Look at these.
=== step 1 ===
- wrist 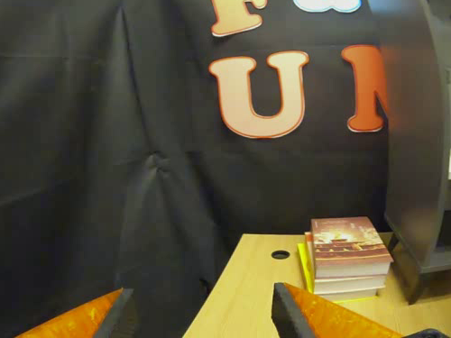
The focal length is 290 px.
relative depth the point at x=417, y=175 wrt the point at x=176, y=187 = -54cm
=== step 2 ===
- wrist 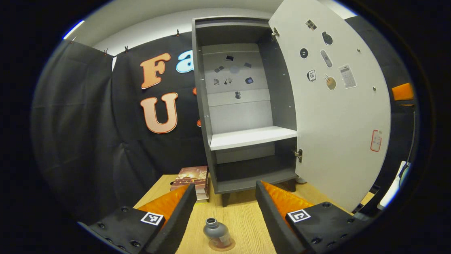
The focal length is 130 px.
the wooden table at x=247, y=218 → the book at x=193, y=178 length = 35cm
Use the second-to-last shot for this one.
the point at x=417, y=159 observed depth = 49cm
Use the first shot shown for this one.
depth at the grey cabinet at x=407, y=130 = 55cm
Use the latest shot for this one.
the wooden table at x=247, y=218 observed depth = 39cm
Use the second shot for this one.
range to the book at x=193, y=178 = 60cm
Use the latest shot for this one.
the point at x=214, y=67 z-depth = 69cm
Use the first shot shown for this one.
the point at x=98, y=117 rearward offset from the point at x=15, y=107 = 27cm
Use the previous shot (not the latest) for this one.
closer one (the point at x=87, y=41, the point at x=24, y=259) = The point at x=24, y=259
